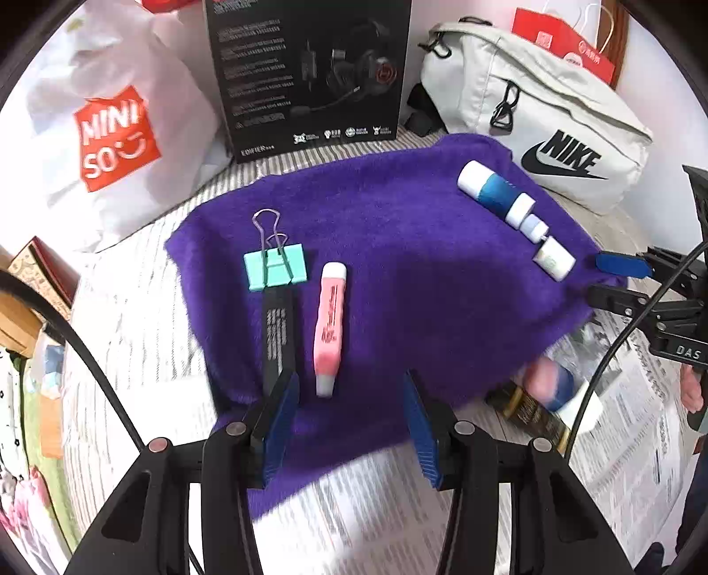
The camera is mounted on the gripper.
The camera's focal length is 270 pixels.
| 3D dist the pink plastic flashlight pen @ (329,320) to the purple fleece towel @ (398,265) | 7 cm |
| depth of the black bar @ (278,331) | 16 cm |
